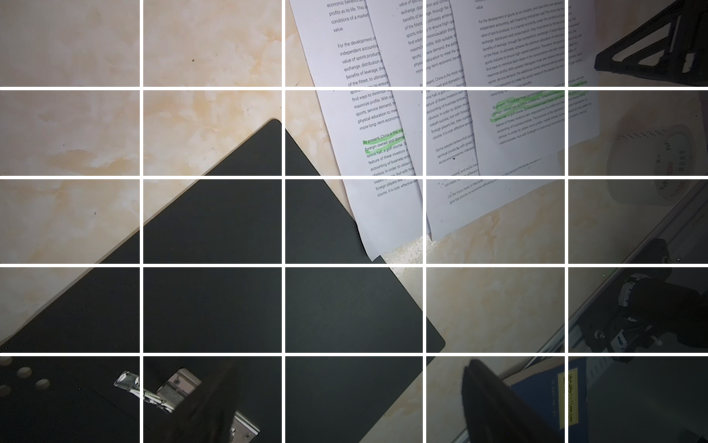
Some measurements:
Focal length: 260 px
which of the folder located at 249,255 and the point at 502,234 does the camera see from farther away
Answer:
That's the point at 502,234.
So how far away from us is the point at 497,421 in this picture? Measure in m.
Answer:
About 0.073 m from the camera.
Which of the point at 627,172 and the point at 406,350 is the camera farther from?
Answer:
The farther one is the point at 627,172.
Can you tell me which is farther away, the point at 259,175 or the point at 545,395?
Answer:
the point at 545,395
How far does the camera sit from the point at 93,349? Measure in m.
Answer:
Maybe 0.209 m.
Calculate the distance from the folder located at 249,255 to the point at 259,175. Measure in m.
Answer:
About 0.068 m, straight-line.
